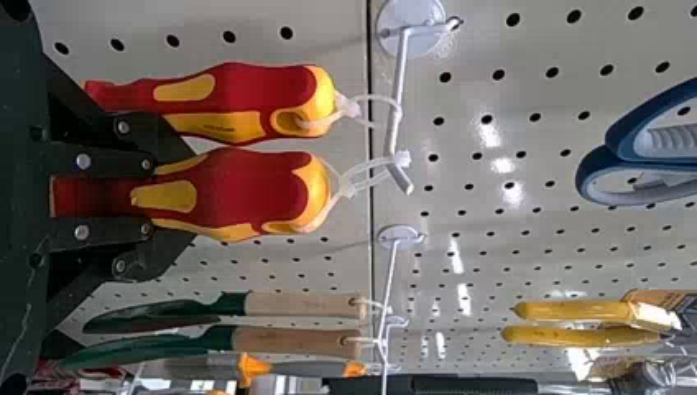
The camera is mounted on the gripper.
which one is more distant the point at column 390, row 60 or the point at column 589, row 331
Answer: The point at column 589, row 331.
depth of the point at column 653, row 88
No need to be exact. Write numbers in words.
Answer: Twenty centimetres.
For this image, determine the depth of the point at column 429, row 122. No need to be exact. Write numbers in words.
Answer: Twenty-two centimetres.
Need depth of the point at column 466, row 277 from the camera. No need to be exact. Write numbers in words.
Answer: Thirty-five centimetres.
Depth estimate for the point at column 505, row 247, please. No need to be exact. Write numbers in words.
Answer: Thirty-one centimetres.
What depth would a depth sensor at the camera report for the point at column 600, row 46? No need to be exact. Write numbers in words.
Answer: Eighteen centimetres.
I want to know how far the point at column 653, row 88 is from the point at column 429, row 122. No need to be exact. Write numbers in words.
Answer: Twelve centimetres.
